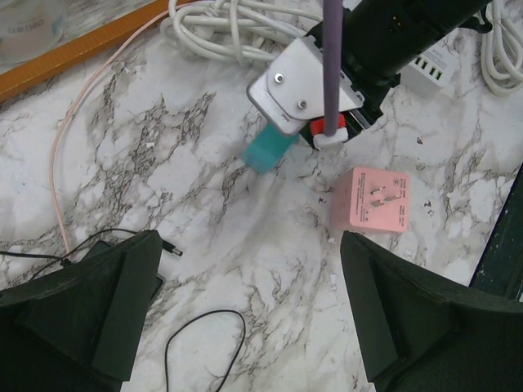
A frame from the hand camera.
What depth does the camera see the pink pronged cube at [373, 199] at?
12.2 in
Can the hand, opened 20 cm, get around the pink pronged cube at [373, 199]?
yes
